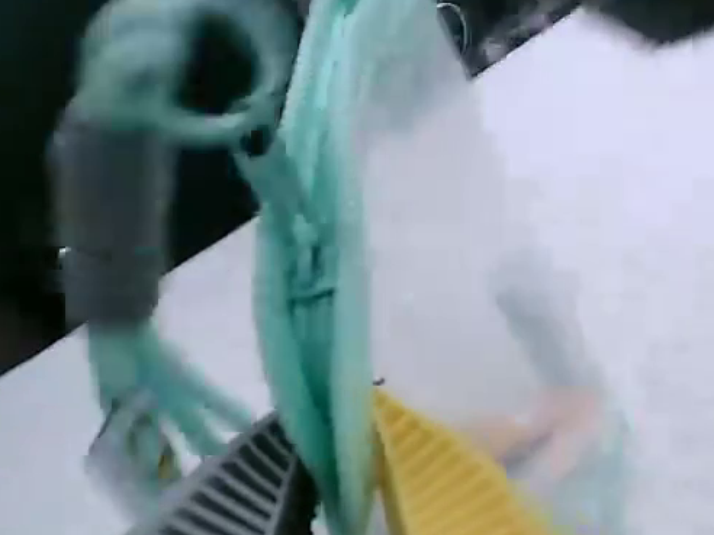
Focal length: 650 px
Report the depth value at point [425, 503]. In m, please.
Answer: 0.10
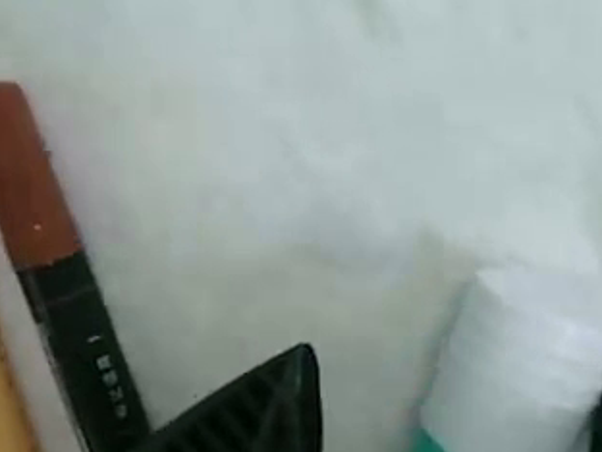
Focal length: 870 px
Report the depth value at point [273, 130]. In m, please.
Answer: 0.13
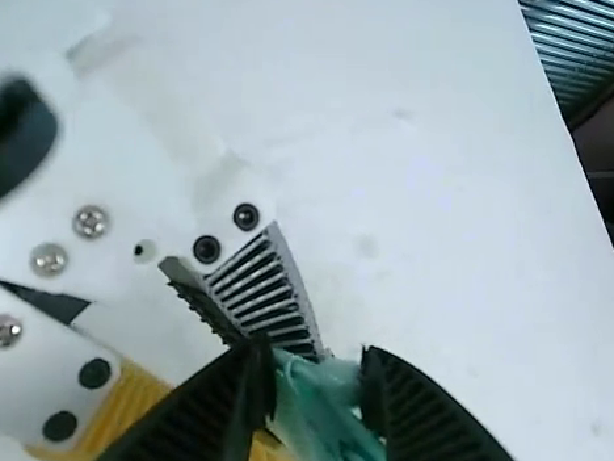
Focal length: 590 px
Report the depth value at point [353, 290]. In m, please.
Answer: 0.38
